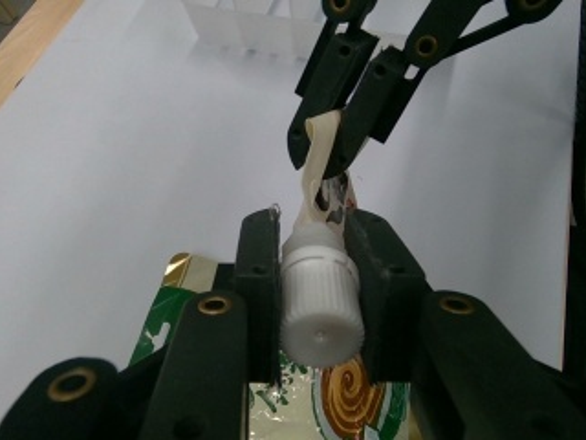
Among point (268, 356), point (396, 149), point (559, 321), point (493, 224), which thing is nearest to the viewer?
point (268, 356)

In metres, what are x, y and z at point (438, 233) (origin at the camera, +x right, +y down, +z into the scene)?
(0.103, 0.010, 0.288)

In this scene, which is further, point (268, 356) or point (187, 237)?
point (187, 237)

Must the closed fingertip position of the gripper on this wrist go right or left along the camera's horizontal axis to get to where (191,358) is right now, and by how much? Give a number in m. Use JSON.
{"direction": "left", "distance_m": 0.018}

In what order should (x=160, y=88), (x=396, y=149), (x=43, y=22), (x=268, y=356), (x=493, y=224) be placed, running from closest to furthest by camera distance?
(x=268, y=356), (x=493, y=224), (x=396, y=149), (x=160, y=88), (x=43, y=22)

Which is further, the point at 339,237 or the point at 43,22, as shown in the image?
the point at 43,22

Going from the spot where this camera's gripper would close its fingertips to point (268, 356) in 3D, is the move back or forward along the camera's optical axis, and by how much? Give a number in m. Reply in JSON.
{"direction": "back", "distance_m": 0.036}

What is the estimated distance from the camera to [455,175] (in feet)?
1.009

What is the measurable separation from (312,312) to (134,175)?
28.6cm

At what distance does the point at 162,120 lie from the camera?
347 mm

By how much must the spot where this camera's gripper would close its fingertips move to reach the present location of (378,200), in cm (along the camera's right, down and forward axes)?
(6.0, -2.2, 18.8)

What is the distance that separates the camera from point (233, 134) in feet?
1.102

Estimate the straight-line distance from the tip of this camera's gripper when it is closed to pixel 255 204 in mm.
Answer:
196

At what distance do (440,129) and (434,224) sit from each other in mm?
86

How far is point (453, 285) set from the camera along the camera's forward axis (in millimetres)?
272

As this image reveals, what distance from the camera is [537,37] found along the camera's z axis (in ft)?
1.189

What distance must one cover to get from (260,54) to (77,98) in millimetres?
179

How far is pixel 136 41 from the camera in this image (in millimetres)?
394

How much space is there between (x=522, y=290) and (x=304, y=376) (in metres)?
0.154

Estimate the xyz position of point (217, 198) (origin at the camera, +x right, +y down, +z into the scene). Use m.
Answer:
(-0.060, -0.017, 0.310)

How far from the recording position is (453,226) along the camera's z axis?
0.951 ft

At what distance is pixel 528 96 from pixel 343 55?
29.6 centimetres

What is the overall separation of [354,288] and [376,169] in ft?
0.785

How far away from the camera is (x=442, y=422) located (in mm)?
64

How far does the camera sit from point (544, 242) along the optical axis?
28.1cm

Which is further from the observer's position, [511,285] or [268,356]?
[511,285]

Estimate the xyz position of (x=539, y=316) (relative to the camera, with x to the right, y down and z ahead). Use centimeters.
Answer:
(15.6, 6.1, 26.1)
